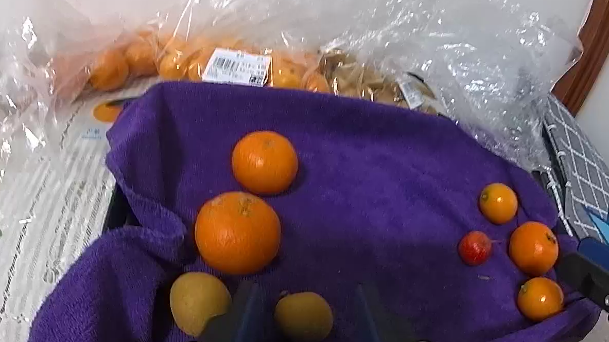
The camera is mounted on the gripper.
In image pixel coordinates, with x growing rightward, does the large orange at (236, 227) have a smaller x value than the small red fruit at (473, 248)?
yes
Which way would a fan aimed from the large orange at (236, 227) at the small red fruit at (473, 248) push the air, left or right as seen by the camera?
right
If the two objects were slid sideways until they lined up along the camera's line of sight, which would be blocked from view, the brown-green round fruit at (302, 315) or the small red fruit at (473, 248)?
the small red fruit
